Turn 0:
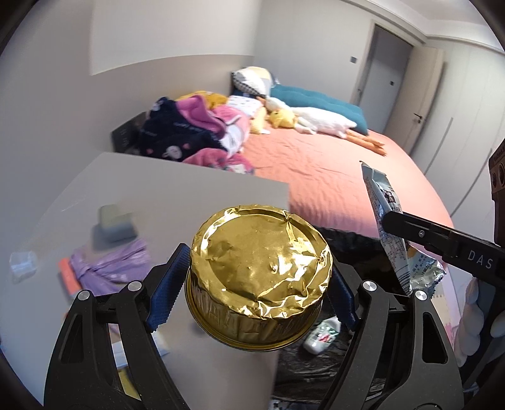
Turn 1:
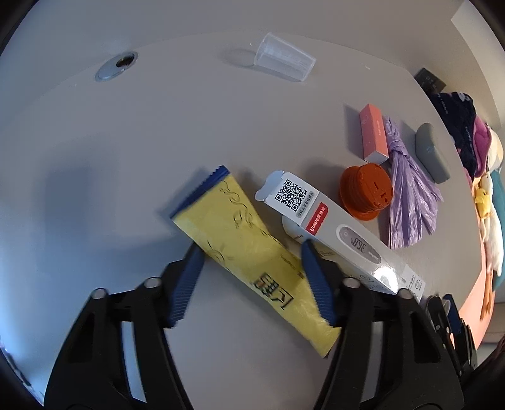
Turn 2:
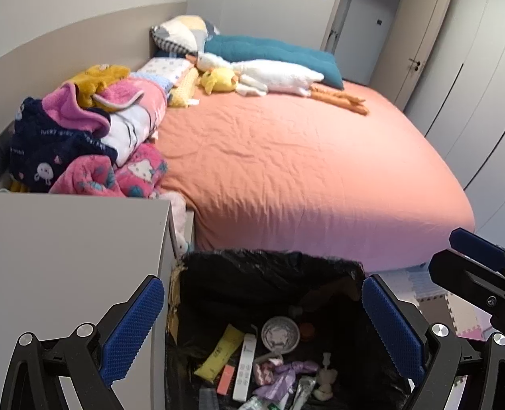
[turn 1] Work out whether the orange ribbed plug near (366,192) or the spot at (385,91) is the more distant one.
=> The farther one is the spot at (385,91).
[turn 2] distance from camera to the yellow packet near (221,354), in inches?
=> That's 16.8 inches.
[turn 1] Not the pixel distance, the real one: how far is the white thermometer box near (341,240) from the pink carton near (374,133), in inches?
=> That's roughly 4.5 inches.
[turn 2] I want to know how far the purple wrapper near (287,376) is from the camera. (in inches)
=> The camera is 15.3 inches from the purple wrapper near (287,376).
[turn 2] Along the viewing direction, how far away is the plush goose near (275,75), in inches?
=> 49.7 inches, roughly.
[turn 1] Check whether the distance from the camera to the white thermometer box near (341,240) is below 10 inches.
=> Yes.
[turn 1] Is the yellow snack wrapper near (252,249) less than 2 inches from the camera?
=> No.
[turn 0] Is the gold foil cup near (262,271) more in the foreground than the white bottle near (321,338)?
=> Yes.
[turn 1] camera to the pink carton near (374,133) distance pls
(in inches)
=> Looks like 5.8 inches.
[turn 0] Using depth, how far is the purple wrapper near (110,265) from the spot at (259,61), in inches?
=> I get 112.2 inches.
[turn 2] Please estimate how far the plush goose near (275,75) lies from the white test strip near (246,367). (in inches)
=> Best guess: 54.3 inches.
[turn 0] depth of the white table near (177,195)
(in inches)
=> I'd say 12.9 inches.
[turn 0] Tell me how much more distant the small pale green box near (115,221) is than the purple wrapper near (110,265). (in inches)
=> Something like 1.3 inches.
